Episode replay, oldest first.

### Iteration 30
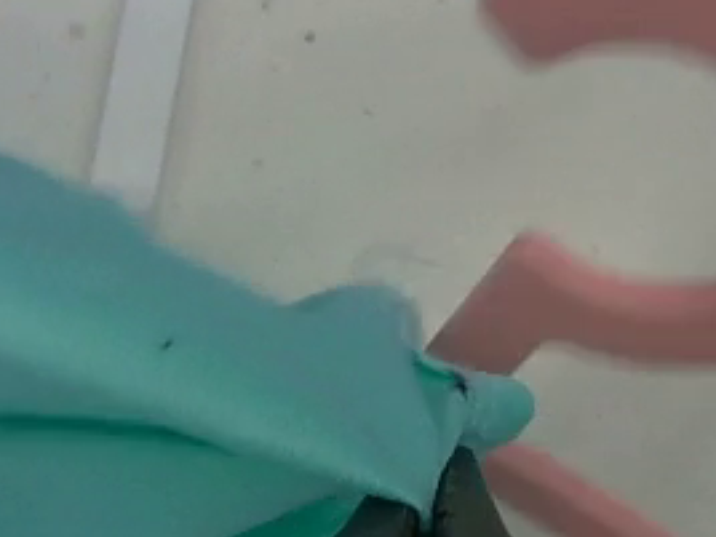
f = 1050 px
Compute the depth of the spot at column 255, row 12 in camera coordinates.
The distance from the camera to the spot at column 255, row 12 is 53.2 cm.
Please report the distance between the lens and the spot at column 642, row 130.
Relative to the camera, the spot at column 642, row 130 sits at a depth of 53.7 cm.

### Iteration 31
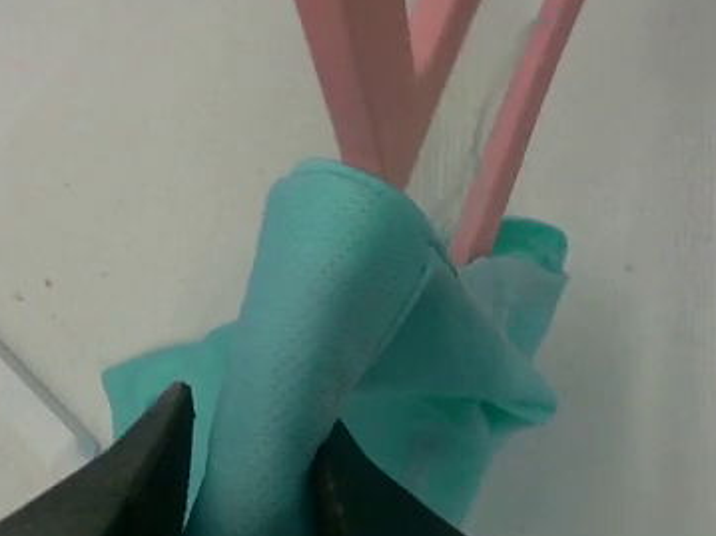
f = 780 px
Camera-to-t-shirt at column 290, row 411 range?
The distance from the camera to the t-shirt at column 290, row 411 comes out to 11.2 cm.
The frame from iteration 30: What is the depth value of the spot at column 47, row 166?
The depth of the spot at column 47, row 166 is 50.3 cm.
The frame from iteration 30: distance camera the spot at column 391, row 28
Seen from the camera, the spot at column 391, row 28 lies at a depth of 53.8 cm.
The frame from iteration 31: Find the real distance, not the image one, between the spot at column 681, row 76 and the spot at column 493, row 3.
The spot at column 681, row 76 and the spot at column 493, row 3 are 11.3 cm apart.
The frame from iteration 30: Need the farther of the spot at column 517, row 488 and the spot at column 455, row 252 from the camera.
Of the spot at column 517, row 488 and the spot at column 455, row 252, the camera is farther from the spot at column 455, row 252.
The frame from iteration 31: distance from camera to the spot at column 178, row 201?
The camera sees the spot at column 178, row 201 at a depth of 51.6 cm.
